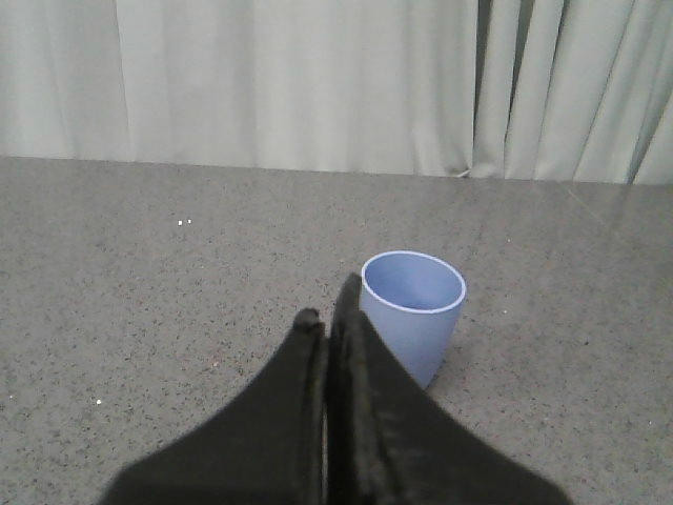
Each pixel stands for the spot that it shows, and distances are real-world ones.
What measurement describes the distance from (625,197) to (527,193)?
159 mm

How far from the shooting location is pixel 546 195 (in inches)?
31.58

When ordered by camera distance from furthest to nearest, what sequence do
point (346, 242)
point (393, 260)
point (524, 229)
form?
point (524, 229), point (346, 242), point (393, 260)

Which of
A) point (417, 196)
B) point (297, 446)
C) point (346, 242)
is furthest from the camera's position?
point (417, 196)

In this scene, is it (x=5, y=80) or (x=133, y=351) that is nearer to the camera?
(x=133, y=351)

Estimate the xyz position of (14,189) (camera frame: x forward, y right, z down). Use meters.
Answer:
(0.679, -0.422, -0.051)

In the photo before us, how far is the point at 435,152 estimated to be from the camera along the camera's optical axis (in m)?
0.816

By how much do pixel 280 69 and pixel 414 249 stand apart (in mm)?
322

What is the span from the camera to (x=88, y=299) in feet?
1.646

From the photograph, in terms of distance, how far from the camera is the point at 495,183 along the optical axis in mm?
828

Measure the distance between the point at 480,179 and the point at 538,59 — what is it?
19.5 centimetres

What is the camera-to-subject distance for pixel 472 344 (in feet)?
1.603

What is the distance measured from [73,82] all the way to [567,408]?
716mm

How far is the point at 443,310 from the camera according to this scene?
0.357 metres

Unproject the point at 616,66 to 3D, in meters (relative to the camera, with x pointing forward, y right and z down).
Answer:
(0.768, 0.413, -0.240)

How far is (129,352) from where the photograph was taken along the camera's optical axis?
1.459 feet

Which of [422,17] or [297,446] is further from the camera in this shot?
[422,17]

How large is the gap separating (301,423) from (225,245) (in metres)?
0.548

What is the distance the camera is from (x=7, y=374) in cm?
41.5

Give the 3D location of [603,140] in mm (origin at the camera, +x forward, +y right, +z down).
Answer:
(830, 424, -141)

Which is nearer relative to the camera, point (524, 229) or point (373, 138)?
point (524, 229)

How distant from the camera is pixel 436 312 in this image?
1.170 ft

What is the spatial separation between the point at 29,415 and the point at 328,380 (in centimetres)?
37.0
